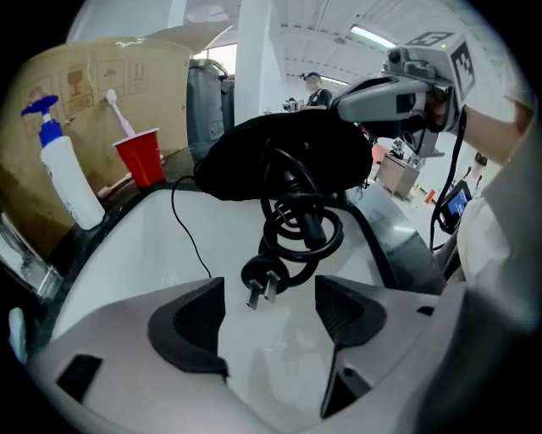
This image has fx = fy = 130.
between the point at x=244, y=249 and the point at x=229, y=122 which is further from camera -> point at x=229, y=122
quick check: the point at x=229, y=331 or the point at x=362, y=262 closer to cam? -> point at x=362, y=262
The point at x=341, y=110 further away than the point at x=235, y=256? -> no
Find the distance between the point at x=160, y=263 and the camera. Use centimeters. Digits only. -> 16.1
What is the Euclidean distance between the point at x=235, y=256 and the point at x=160, y=263 (centimeters)? Digits only. -> 12.8
